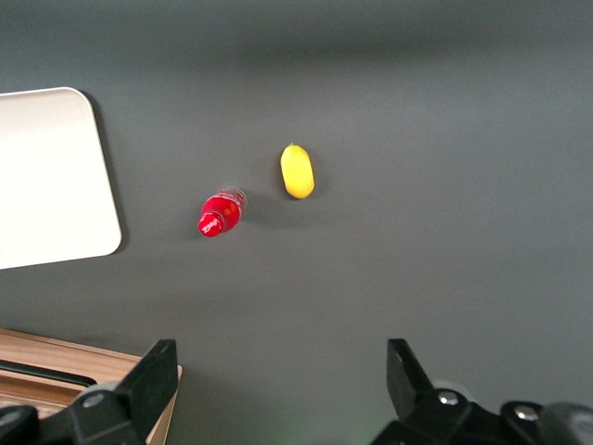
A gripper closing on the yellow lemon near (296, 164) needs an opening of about 1.9in.
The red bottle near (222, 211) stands 6.4in high.
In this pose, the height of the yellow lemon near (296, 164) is 1.7in.
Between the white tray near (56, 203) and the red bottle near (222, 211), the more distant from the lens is the white tray.
